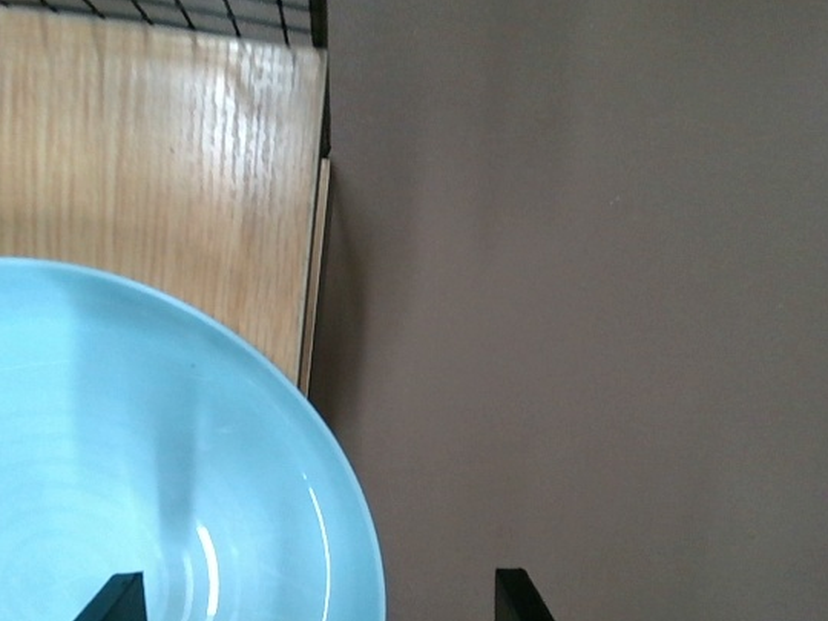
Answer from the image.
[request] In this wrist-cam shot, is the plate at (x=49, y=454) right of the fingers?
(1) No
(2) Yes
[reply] 1
